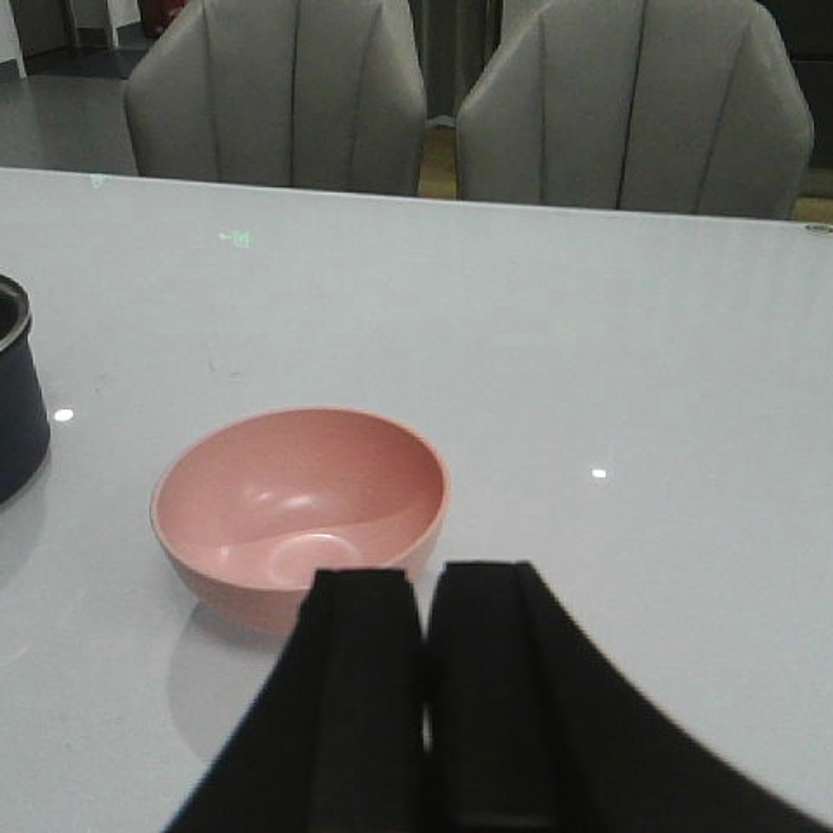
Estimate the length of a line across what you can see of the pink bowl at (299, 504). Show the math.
Actual size ≈ 13.2 cm
Opposite edges: (173, 565), (437, 453)
Apparent size = √((437 − 173)² + (565 − 453)²) = 287 px
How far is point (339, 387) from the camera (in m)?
0.577
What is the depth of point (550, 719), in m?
0.085
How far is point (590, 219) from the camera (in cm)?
84.6
